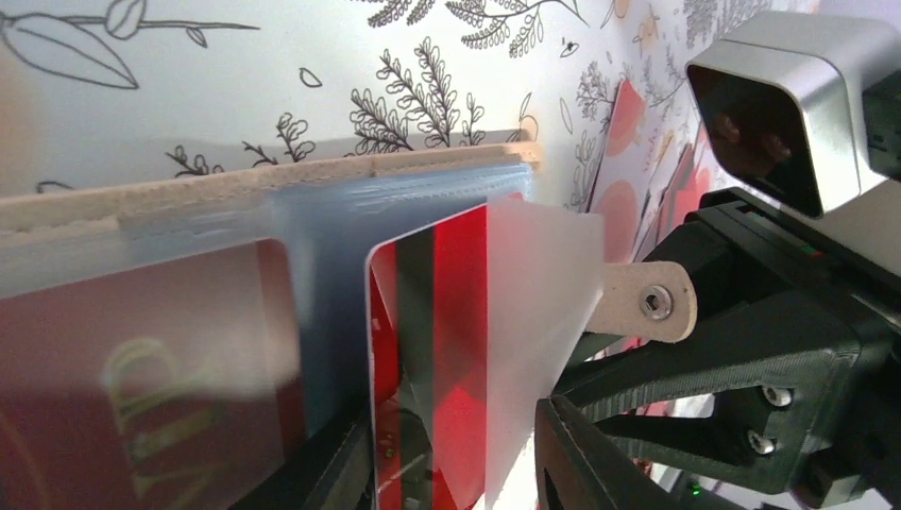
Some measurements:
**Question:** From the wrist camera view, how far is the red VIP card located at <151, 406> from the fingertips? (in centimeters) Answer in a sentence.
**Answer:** The straight-line distance between the gripper tips and the red VIP card located at <151, 406> is 5.5 centimeters.

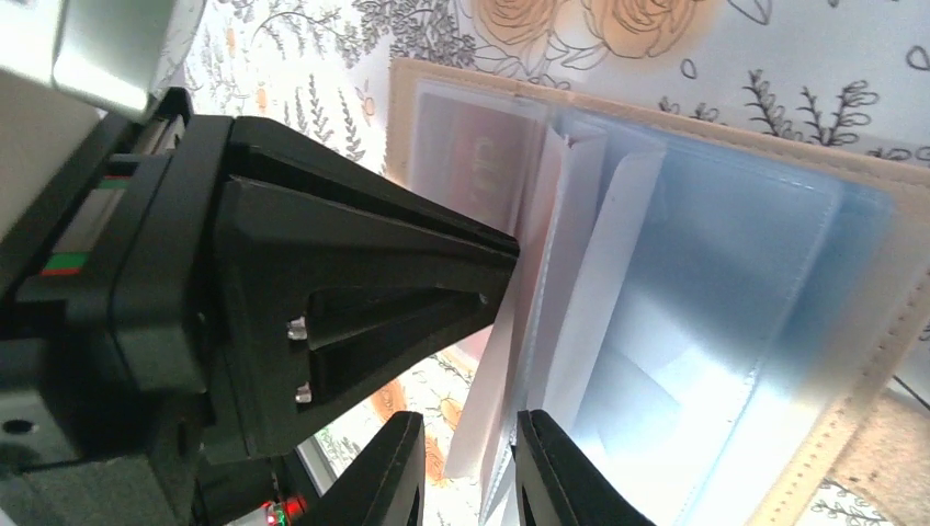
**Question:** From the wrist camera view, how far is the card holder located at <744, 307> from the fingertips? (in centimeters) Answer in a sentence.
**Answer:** The straight-line distance between the gripper tips and the card holder located at <744, 307> is 6.4 centimeters.

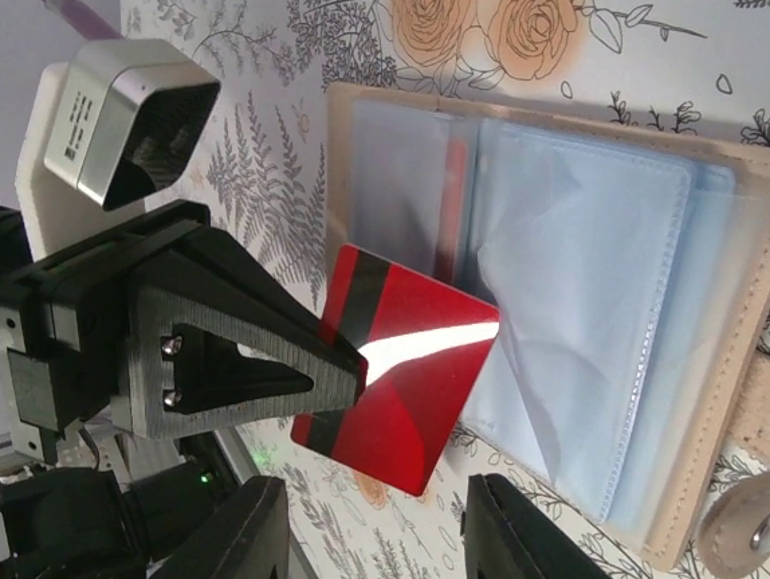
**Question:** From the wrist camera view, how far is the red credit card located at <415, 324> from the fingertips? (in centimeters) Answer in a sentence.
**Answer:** The straight-line distance between the gripper tips and the red credit card located at <415, 324> is 9.0 centimeters.

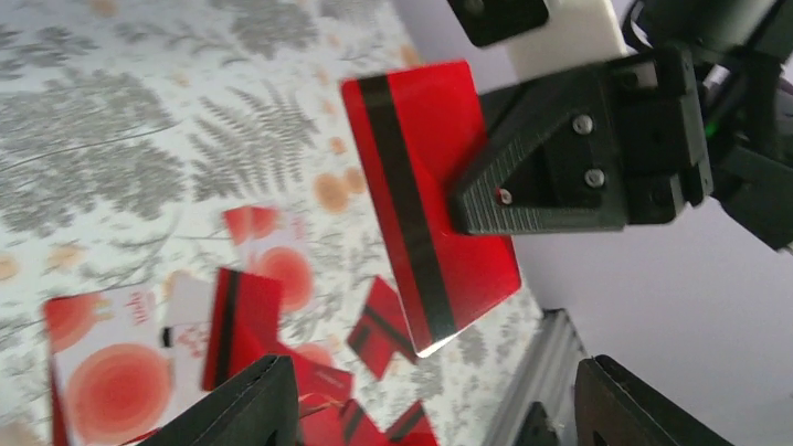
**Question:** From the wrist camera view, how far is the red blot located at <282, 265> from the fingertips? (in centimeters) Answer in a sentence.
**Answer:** The straight-line distance between the gripper tips and the red blot located at <282, 265> is 31.5 centimeters.

